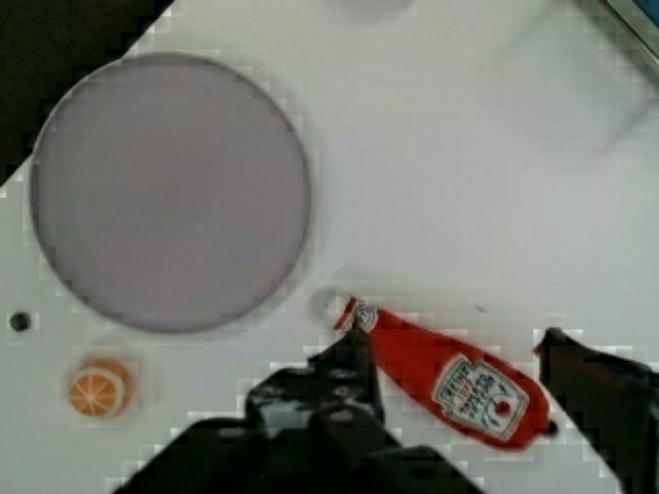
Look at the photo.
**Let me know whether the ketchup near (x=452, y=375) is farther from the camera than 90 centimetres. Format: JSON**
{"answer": false}

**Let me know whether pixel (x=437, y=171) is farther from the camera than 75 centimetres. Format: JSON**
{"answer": false}

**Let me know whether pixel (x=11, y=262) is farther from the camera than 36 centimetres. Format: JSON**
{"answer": true}

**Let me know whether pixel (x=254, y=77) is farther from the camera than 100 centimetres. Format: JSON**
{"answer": false}

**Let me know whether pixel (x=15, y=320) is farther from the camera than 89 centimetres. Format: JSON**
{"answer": false}

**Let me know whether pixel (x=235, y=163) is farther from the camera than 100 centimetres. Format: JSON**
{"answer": false}

